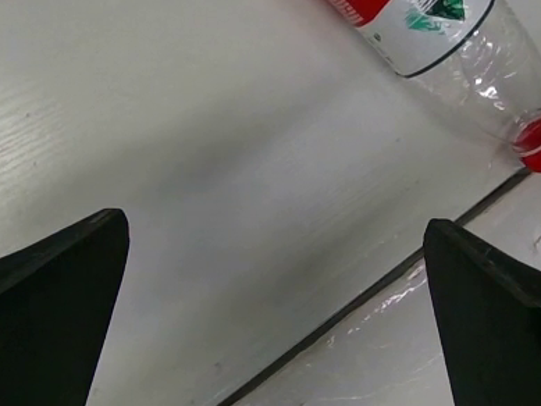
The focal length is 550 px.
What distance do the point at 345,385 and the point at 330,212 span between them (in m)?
0.093

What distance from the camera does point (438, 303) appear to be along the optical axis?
0.137 meters

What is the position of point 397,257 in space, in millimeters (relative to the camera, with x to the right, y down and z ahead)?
(71, 31, 306)

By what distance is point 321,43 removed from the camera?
0.284 m

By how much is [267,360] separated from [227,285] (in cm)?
4.5

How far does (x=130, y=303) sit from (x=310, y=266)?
0.302ft

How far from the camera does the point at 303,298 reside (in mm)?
288

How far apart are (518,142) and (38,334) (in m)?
0.271

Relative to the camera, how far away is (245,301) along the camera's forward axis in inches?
10.95

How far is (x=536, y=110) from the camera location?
0.282 metres

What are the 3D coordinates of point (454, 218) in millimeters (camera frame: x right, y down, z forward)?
(108, 9, 318)

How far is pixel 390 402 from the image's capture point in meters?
0.306

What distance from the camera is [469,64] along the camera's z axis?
0.256m

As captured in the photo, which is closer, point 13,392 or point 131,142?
point 13,392

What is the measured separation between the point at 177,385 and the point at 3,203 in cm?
11.6

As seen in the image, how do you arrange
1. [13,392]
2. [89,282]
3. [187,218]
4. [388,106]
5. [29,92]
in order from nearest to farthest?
[13,392], [89,282], [29,92], [187,218], [388,106]

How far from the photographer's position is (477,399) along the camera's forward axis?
0.108 meters

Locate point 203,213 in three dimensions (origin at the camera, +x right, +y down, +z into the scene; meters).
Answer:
(-0.032, 0.005, 0.269)

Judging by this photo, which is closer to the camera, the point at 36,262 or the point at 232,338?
the point at 36,262

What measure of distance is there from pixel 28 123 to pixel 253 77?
106mm

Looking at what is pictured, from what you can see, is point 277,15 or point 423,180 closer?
point 277,15

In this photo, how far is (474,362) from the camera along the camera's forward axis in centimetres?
10.9

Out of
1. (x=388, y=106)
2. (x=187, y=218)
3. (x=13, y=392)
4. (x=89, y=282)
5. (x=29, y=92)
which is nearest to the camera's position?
(x=13, y=392)
